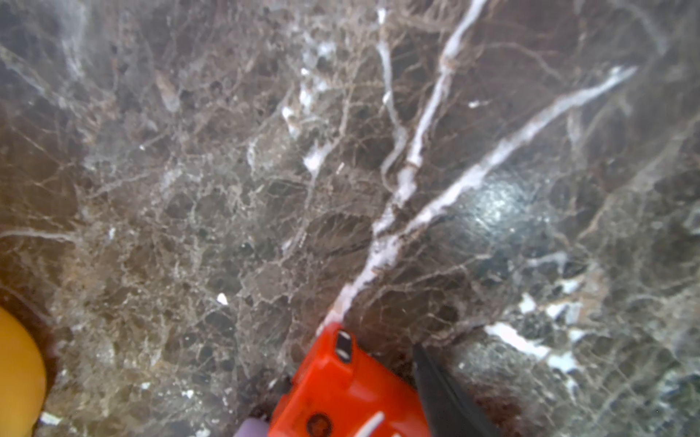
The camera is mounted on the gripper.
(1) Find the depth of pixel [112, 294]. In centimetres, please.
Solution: approximately 10.5cm
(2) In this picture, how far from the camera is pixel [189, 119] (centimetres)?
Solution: approximately 8.8cm
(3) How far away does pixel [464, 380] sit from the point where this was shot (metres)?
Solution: approximately 0.101m
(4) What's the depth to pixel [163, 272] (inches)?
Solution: approximately 4.0in
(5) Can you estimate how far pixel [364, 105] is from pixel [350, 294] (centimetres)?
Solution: approximately 6.5cm
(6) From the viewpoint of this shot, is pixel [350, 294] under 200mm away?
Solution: yes
